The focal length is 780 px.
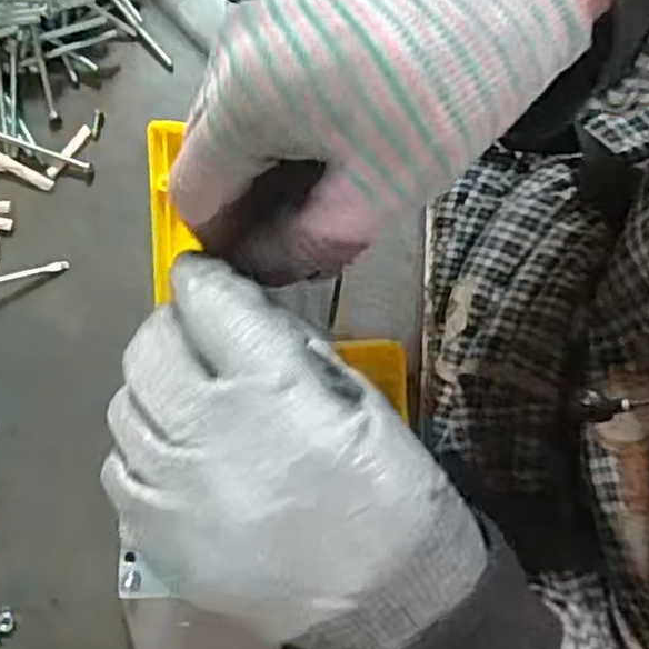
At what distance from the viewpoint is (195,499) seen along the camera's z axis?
19.8cm

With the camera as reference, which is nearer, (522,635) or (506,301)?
(522,635)

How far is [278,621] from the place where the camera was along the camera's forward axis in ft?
0.70

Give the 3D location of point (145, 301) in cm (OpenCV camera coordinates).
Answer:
(-8.1, -1.1, 34.4)

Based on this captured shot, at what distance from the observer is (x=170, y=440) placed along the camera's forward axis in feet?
0.66

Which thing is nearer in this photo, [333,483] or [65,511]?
[333,483]

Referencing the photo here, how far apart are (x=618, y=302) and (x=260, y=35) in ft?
0.64

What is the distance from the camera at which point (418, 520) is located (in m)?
0.21

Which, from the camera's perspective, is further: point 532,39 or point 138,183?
point 138,183

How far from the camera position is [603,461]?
1.125ft

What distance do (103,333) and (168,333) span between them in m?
0.15

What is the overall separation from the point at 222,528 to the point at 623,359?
20.9 centimetres

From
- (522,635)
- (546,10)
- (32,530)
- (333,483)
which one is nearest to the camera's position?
(333,483)

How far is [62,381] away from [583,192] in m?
0.31

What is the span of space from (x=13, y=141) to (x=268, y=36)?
0.20m

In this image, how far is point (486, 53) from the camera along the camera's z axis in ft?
0.68

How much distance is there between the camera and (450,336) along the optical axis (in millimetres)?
483

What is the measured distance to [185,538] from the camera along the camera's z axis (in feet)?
0.66

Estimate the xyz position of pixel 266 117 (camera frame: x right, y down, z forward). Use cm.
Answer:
(-1.5, -5.5, 20.0)

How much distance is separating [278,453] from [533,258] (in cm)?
30.2

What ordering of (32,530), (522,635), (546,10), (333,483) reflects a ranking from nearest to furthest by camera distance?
(333,483) < (546,10) < (522,635) < (32,530)

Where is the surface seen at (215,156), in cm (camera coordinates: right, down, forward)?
(-3.0, -4.6, 20.8)

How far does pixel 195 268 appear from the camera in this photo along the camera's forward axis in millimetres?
221
